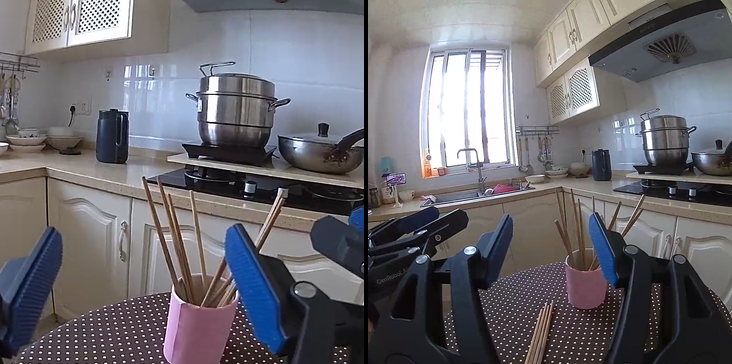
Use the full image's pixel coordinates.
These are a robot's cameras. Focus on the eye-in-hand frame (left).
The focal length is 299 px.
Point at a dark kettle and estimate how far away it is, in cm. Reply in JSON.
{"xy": [112, 136], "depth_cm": 124.5}
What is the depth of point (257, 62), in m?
1.19
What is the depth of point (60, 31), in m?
1.38
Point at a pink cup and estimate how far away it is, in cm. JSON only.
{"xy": [198, 330], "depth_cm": 28.2}
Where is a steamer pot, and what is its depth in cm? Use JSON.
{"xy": [237, 112], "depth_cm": 90.2}
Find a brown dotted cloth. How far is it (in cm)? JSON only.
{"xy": [92, 363], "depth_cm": 30.1}
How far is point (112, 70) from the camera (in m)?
1.62
